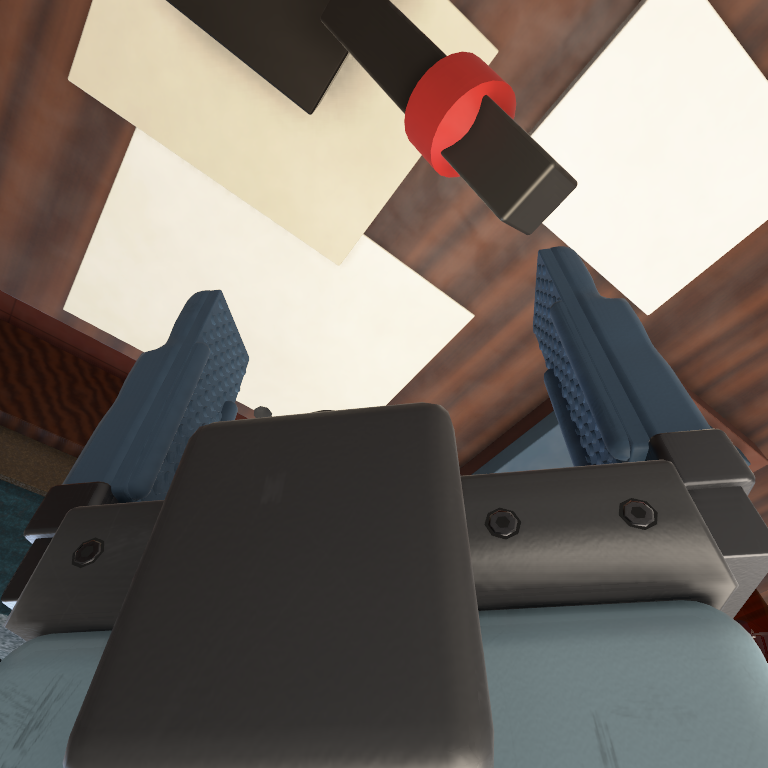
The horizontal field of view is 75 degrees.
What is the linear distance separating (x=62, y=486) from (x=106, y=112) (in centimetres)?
43.5

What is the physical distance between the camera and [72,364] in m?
1.398

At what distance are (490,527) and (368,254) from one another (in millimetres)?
439

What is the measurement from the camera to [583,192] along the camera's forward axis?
43.3cm

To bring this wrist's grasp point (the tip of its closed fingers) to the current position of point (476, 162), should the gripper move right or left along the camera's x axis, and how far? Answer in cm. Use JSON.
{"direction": "right", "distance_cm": 3.8}

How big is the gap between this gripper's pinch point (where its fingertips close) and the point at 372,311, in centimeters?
36.6

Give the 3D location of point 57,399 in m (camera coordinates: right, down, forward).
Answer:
(-0.856, 0.041, 1.302)

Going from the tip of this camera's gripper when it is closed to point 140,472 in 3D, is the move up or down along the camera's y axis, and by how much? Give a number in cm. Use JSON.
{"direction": "down", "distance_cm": 4.2}

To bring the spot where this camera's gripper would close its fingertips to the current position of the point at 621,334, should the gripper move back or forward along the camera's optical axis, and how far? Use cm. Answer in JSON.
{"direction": "back", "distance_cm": 4.8}

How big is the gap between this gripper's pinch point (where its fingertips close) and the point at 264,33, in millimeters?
267

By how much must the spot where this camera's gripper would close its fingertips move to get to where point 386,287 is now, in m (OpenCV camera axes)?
(0.003, -0.074, 0.345)

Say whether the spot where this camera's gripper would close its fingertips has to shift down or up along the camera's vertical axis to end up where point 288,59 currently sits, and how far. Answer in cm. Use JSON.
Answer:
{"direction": "up", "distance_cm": 18.8}

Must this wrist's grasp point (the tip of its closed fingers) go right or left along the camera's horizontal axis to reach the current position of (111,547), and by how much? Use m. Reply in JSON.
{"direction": "left", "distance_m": 0.040}

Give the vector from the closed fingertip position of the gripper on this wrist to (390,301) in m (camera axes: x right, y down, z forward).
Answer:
(0.008, -0.061, 0.355)

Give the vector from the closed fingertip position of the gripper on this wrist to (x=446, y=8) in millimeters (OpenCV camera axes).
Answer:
(47, -252, 208)

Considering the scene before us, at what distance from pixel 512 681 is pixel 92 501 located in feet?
0.261

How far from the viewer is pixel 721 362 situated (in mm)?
553

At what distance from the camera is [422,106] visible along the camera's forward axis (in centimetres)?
20.7

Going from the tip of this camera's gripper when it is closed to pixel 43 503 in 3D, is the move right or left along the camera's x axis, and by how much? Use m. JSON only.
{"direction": "left", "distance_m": 0.063}

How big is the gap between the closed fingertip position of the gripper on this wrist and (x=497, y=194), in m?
0.078
